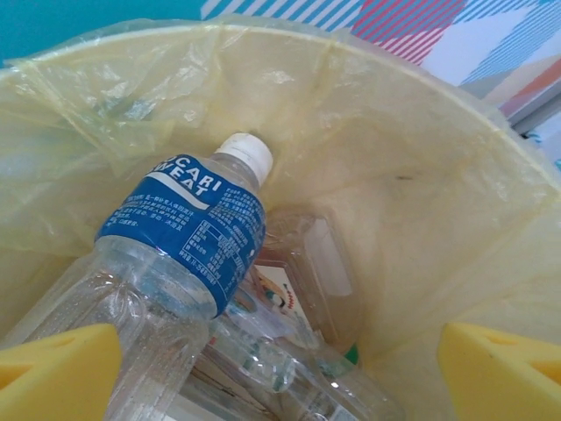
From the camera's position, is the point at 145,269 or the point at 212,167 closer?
the point at 145,269

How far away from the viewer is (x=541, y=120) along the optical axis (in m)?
0.549

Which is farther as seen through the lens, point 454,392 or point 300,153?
point 300,153

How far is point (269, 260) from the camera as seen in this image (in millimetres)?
258

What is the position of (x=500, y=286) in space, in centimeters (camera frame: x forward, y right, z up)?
(16.1, 10.6, -3.5)

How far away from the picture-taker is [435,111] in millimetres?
142

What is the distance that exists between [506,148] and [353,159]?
0.240 ft

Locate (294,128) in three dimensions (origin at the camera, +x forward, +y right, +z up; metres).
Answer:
(0.176, 0.010, 0.042)

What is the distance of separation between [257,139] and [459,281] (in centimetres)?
12.9

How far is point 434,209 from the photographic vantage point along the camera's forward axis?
17.8 cm

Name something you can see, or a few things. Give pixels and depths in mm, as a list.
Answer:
- blue-label bottle [188,228]: 127 mm
- bin [421,175]: 172 mm

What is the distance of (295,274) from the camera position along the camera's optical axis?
0.876ft

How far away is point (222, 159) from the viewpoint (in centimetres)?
15.6

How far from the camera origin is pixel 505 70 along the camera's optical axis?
0.352 metres

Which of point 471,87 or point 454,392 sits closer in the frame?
point 454,392

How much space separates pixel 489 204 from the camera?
0.152m

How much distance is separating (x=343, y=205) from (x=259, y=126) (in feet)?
0.280

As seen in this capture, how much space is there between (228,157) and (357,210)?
0.101m
